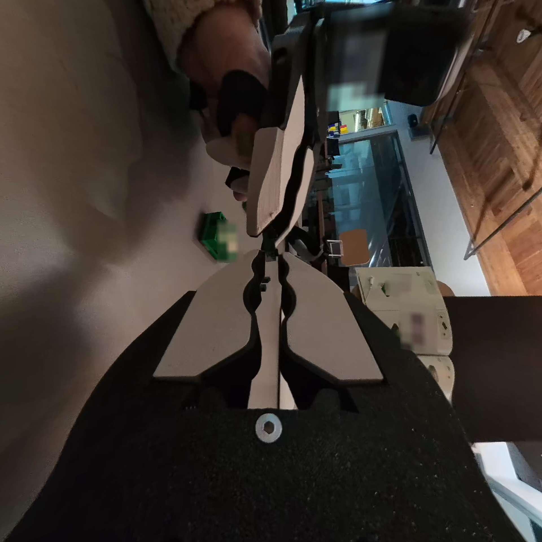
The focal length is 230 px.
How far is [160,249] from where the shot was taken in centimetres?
15.4

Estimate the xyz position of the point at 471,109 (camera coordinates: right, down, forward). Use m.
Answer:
(3.598, -2.902, 4.090)

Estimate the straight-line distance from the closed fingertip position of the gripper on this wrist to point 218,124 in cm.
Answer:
9.1

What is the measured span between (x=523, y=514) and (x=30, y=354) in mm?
4198

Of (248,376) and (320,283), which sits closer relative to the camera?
(248,376)

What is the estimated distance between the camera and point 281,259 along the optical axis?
0.387 feet

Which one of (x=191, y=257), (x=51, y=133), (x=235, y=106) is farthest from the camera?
(x=191, y=257)

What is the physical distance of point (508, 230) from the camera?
3.465 meters

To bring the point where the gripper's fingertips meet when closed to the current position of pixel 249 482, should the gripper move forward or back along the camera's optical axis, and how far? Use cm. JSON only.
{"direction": "back", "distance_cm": 10.1}

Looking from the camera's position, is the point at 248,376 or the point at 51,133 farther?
the point at 51,133

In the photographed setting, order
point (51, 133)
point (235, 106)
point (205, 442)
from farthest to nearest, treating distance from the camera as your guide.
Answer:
1. point (235, 106)
2. point (51, 133)
3. point (205, 442)

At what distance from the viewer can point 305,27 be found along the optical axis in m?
0.122

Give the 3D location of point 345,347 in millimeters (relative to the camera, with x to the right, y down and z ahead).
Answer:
(24, 24, 72)

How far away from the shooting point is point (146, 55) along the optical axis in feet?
0.500

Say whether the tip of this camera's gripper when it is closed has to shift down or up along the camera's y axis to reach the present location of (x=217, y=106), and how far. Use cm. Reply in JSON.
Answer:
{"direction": "up", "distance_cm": 9.3}

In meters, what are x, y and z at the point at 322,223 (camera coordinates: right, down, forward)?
(0.466, -0.428, 2.057)

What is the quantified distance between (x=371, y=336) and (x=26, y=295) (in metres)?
0.126

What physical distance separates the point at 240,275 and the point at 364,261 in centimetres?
203.5

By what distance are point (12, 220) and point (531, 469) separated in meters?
4.240

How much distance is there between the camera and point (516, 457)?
102.26 inches

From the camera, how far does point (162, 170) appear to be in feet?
0.526

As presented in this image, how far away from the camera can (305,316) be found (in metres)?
0.083

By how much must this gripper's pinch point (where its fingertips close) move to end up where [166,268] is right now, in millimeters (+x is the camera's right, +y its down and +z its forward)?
(-73, 8, 16)

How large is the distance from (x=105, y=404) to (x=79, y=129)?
0.122 m

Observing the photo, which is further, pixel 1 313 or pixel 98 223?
pixel 98 223

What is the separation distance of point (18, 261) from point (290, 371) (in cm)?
10.6

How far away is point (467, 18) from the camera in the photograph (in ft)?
0.397
